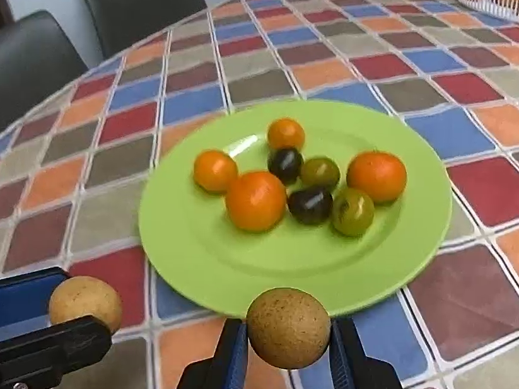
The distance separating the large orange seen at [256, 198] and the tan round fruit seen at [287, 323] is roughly 137 millimeters.
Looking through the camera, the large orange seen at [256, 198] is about 240 millimeters away.
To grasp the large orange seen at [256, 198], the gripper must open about 38 millimeters.
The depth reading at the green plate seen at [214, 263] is 235 millimeters.
